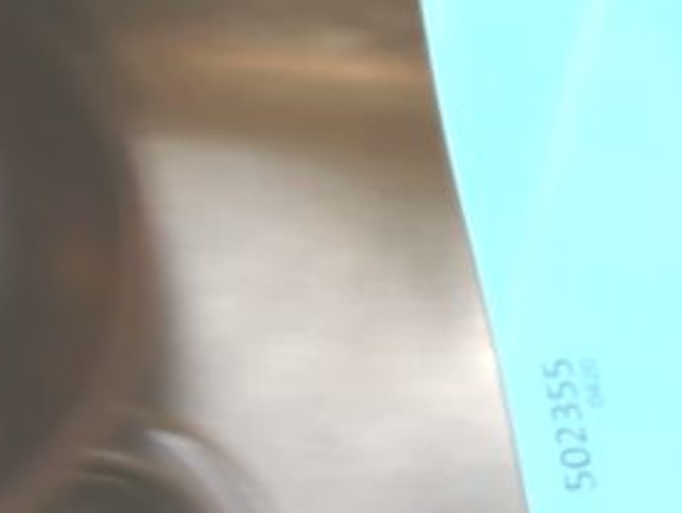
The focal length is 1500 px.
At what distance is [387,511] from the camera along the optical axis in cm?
41.9

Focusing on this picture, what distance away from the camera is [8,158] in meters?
0.42

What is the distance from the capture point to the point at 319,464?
42.2 centimetres

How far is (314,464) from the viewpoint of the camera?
0.42 meters

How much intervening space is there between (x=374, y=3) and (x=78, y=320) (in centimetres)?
13.1

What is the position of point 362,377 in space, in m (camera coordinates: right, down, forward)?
(0.006, 0.035, 0.431)

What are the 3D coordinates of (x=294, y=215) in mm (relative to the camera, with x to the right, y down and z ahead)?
(-14, -12, 445)

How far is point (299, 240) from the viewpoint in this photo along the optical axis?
1.453 ft

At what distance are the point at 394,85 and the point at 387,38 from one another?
0.01 metres

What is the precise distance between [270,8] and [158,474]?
0.14 meters

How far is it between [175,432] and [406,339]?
0.233 ft

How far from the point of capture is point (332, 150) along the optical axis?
0.45 metres

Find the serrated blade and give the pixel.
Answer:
(638,359)

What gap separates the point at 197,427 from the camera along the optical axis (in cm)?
42.5

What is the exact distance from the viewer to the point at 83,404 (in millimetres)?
407
